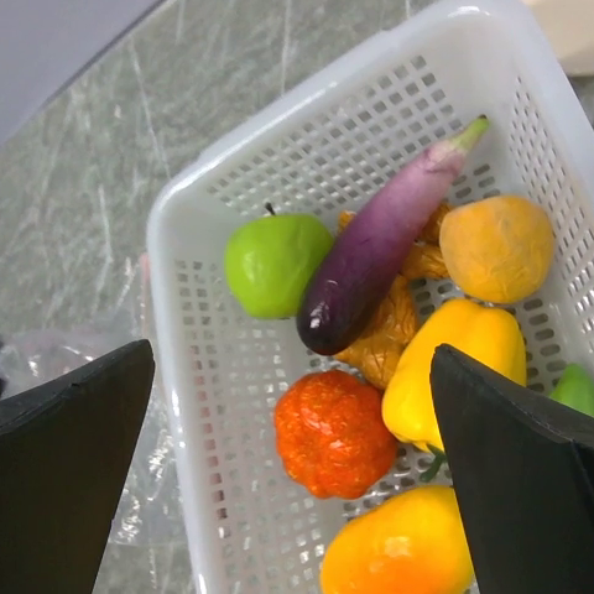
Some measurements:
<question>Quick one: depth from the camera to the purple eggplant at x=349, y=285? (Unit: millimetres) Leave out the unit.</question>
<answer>286</answer>
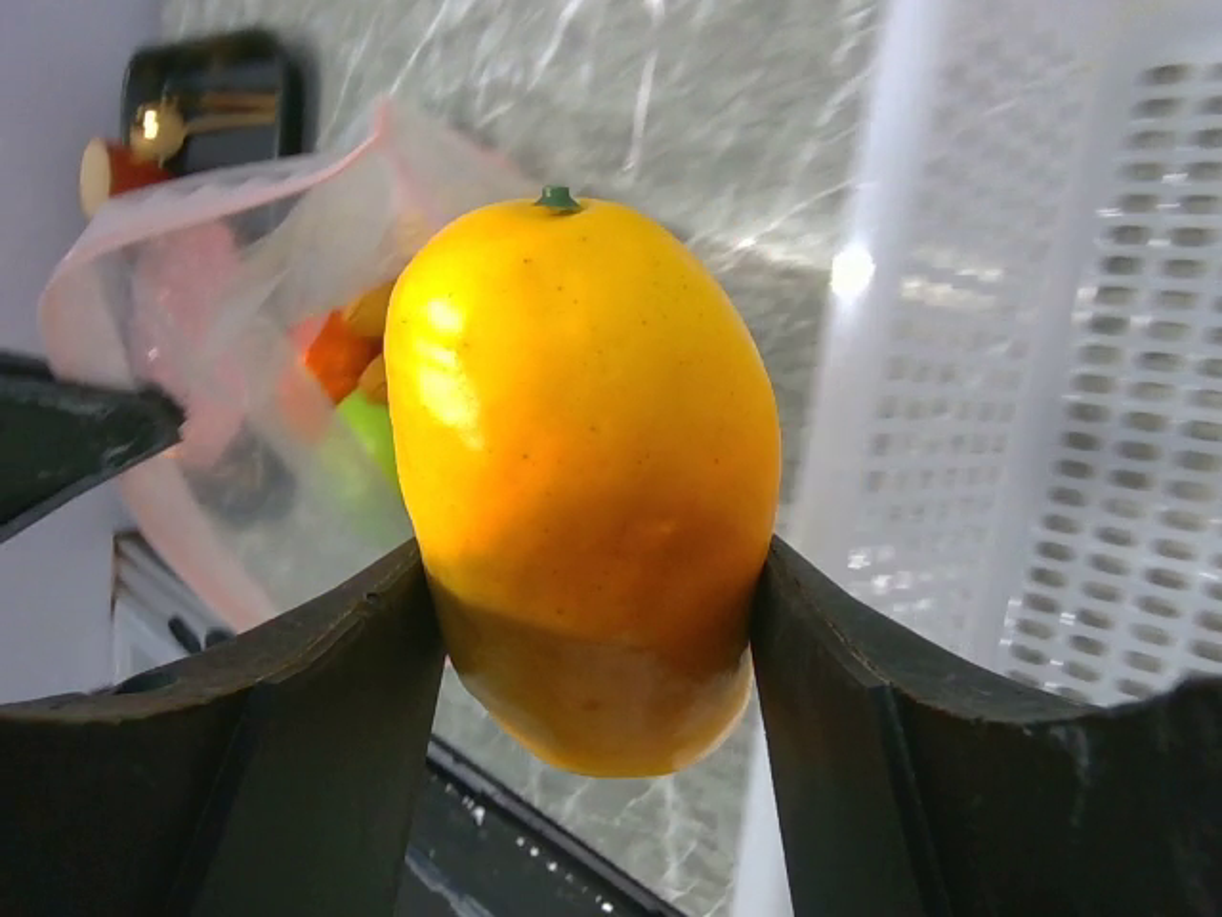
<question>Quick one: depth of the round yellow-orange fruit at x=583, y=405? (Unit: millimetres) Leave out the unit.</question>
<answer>96</answer>
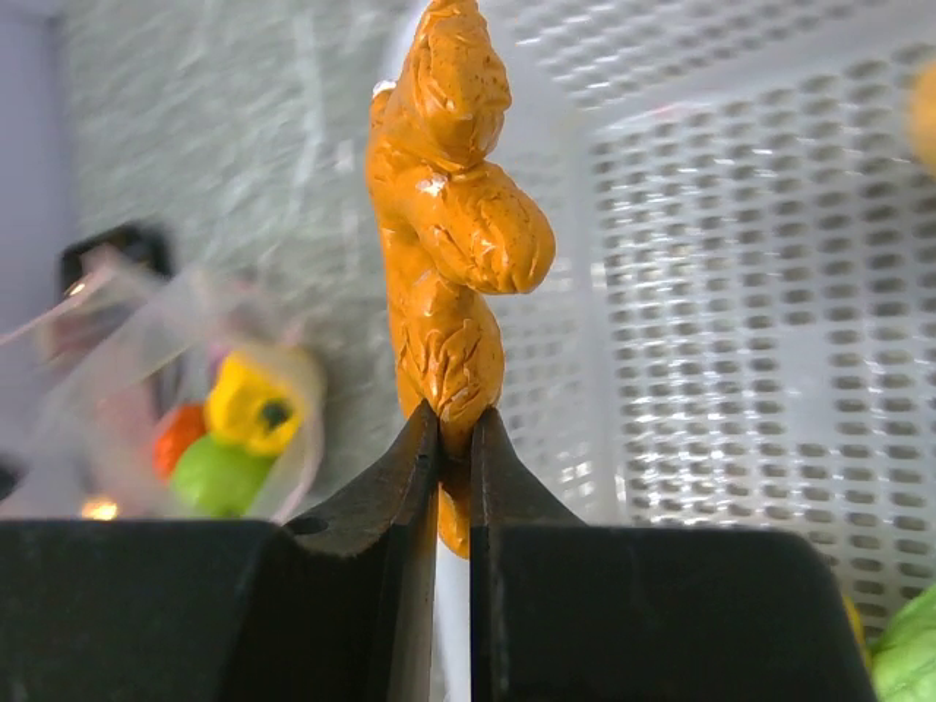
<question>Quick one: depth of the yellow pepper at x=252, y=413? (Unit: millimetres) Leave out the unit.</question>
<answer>392</answer>
